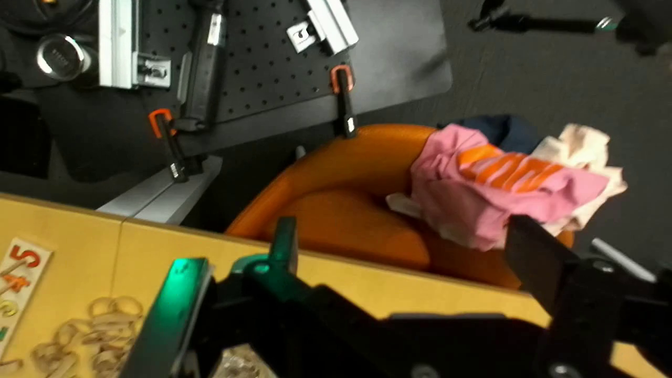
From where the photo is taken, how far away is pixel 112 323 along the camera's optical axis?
0.62 meters

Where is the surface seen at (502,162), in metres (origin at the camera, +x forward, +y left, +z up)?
(0.507, -0.220, 0.035)

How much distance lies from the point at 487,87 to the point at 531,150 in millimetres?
927

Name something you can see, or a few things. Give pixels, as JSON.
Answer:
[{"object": "clear plastic bag", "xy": [239, 363]}]

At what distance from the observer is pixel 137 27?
0.53 metres

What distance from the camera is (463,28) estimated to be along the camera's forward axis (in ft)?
4.38

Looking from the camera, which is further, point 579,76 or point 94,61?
point 579,76

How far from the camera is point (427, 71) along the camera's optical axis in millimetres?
601

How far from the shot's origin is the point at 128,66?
0.52 m

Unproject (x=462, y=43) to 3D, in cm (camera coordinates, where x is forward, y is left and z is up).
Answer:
(134.5, -44.2, 50.8)

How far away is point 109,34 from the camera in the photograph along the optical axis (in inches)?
19.86

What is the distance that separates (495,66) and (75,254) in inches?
53.55

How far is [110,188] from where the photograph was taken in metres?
1.32

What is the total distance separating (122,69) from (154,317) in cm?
53.0

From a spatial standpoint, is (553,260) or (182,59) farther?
(182,59)

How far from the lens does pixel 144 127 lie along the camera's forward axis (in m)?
0.56

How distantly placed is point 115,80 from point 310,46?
0.27 m

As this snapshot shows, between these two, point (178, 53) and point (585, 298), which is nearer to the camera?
point (585, 298)
